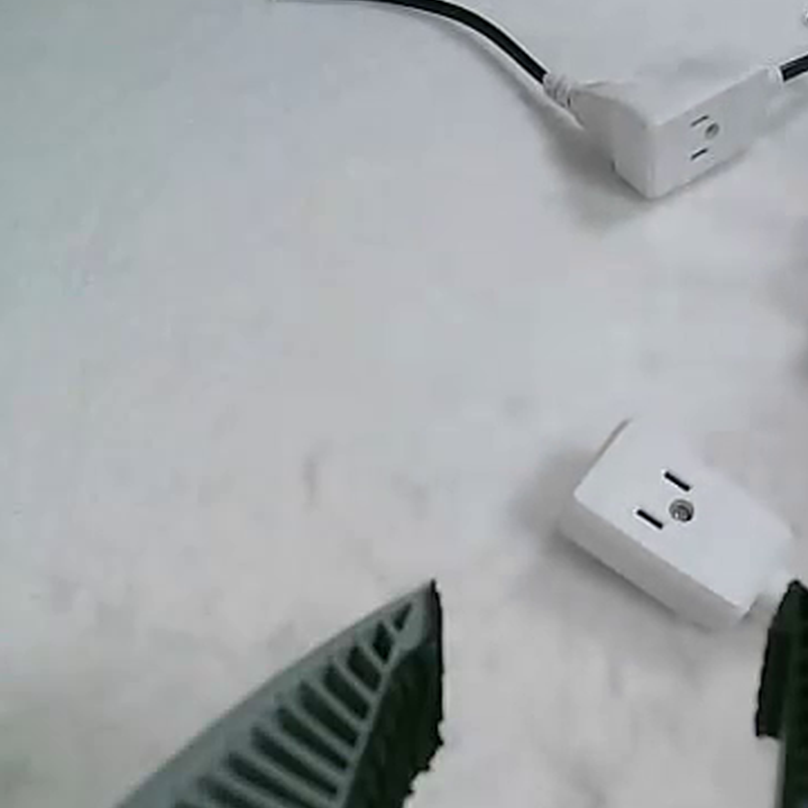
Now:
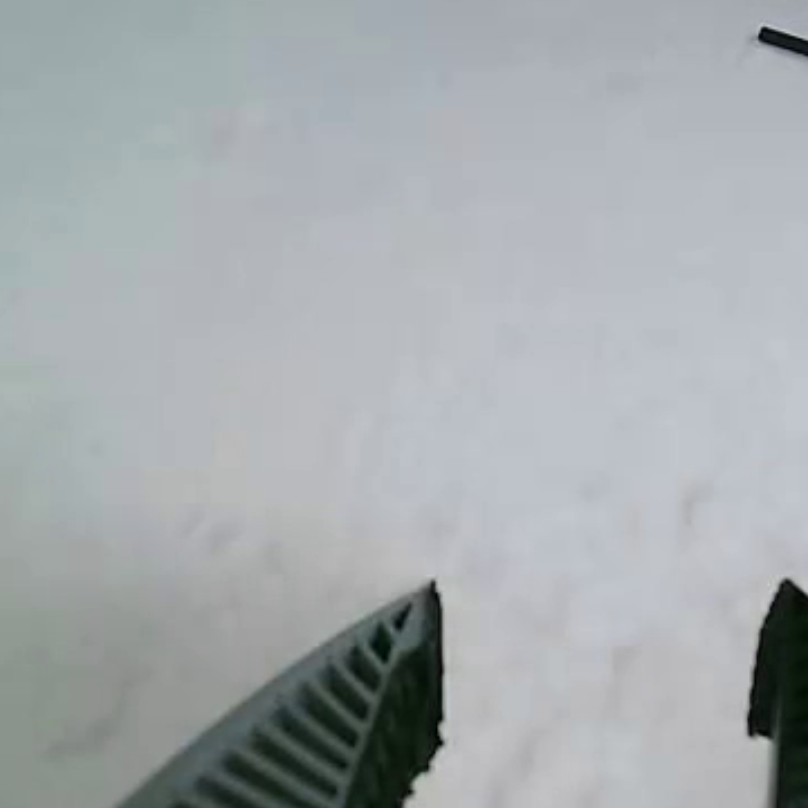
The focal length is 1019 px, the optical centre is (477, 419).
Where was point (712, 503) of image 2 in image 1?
[338, 464]
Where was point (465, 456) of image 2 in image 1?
[84, 509]
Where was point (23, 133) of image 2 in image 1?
out of view
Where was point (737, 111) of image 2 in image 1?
[272, 74]
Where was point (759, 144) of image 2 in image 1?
[301, 100]
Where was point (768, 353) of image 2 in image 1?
[358, 300]
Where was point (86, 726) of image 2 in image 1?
out of view
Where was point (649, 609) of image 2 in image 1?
[301, 587]
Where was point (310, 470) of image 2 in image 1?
out of view
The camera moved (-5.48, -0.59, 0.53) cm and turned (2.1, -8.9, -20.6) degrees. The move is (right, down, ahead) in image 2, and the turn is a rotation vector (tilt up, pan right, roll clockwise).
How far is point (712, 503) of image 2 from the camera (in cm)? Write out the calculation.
Match in image 1: (338, 464)
Lens distortion: small
Corrected for the turn = (338, 464) rotated by (-2.1, 8.9, 20.6) degrees = (480, 477)
Shift in x = 480 - 712 = -232 px
Pixels from centre = 480 - 477 = 3 px
Depth = (focal length * move right - pixels from centre * move ahead) / shift = (1019 * (-5.48) - 3 * 0.53) / (-232) = (-5584.12 - 1.59) / (-232) = -5585.71 / (-232) = 24.1 cm
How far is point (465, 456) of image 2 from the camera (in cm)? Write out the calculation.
Match in image 1: (84, 509)
Lens distortion: small
Corrected for the turn = (84, 509) rotated by (-2.1, 8.9, 20.6) degrees = (241, 431)
Shift in x = 241 - 465 = -224 px
Pixels from centre = 241 - 477 = -236 px
Depth = (focal length * move right - pixels from centre * move ahead) / shift = (1019 * (-5.48) - (-236) * 0.53) / (-224) = (-5584.12 - (-125.08)) / (-224) = -5459.04 / (-224) = 24.4 cm
